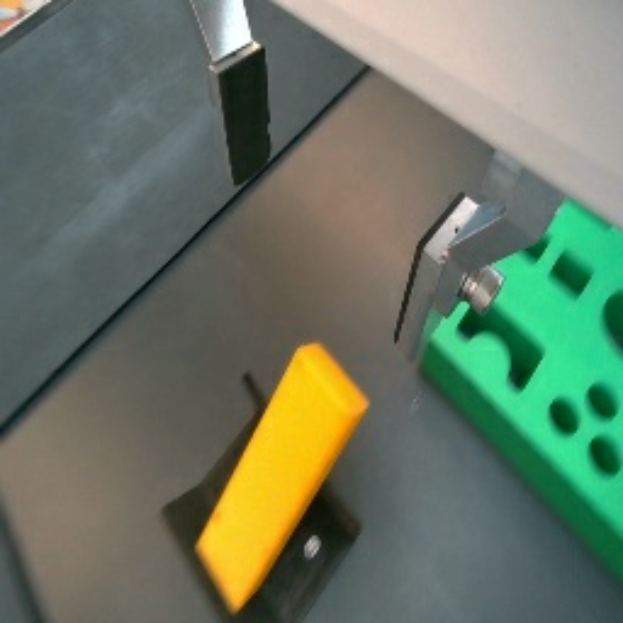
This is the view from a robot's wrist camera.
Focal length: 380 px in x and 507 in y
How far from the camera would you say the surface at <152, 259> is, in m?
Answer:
0.409 m.
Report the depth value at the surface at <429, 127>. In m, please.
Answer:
0.464 m.
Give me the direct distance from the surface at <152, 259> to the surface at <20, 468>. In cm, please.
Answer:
19.4 cm.
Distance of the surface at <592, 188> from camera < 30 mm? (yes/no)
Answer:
No.
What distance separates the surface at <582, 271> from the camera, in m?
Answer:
0.333 m.
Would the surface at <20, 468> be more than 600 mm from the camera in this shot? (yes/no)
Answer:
No.
